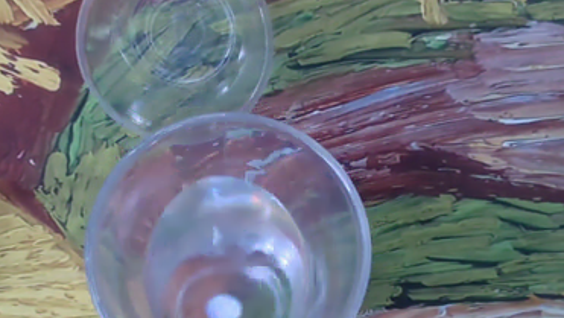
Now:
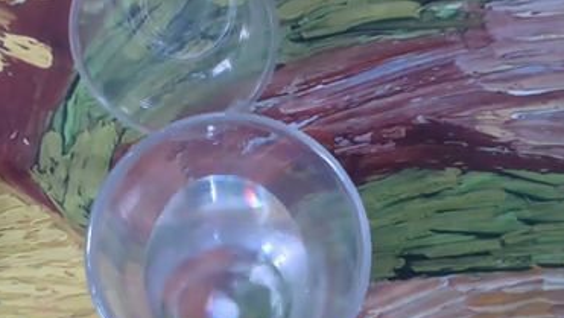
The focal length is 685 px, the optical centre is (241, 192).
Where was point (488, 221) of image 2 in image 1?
[484, 249]
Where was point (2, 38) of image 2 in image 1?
[13, 62]
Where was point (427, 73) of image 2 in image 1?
[420, 101]
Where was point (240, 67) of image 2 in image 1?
[238, 90]
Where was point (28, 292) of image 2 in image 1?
[27, 315]
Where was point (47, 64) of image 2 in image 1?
[55, 87]
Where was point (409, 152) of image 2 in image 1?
[404, 178]
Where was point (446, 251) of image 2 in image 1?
[443, 280]
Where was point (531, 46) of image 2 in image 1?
[519, 76]
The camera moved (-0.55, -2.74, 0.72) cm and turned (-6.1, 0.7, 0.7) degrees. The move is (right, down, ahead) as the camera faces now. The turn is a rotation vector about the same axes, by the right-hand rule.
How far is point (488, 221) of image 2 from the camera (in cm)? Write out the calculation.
Same point in image 1: (484, 249)
Lens distortion: small
Without the rotation = (484, 249) rotated by (6.1, -0.7, -0.7) degrees = (474, 173)
Shift in y = 173 − 221 = -48 px
Pixels from centre = 173 − 192 = -19 px
Depth = (focal length × move down − pixels from centre × move ahead) / shift = (685 × (-2.74) − (-19) × 0.72) / (-48) = (-1876.9 − (-13.68)) / (-48) = -1863.22 / (-48) = 38.8 cm
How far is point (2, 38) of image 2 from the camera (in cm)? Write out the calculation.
Same point in image 1: (13, 62)
Lens distortion: small
Without the rotation = (13, 62) rotated by (6.1, -0.7, -0.7) degrees = (-5, -13)
Shift in y = -13 − 38 = -51 px
Pixels from centre = -13 − 192 = -205 px
Depth = (focal length × move down − pixels from centre × move ahead) / shift = (685 × (-2.74) − (-205) × 0.72) / (-51) = (-1876.9 − (-147.6)) / (-51) = -1729.3 / (-51) = 33.9 cm
